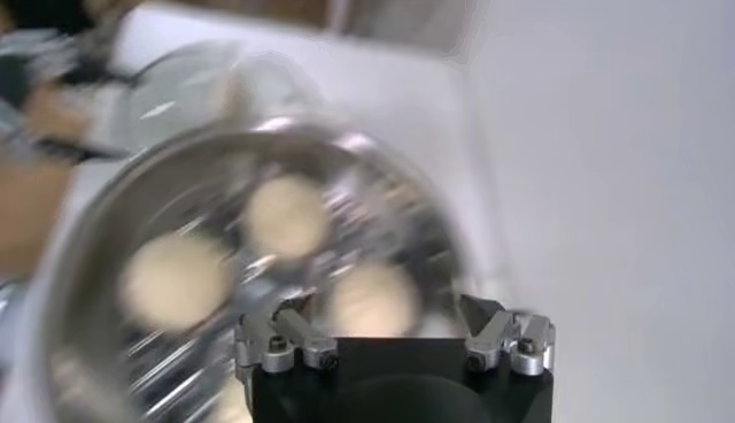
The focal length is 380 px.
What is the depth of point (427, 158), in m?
0.640
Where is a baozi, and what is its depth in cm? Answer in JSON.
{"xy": [370, 297], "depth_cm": 30.6}
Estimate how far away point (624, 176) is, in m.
0.394
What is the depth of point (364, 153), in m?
0.346
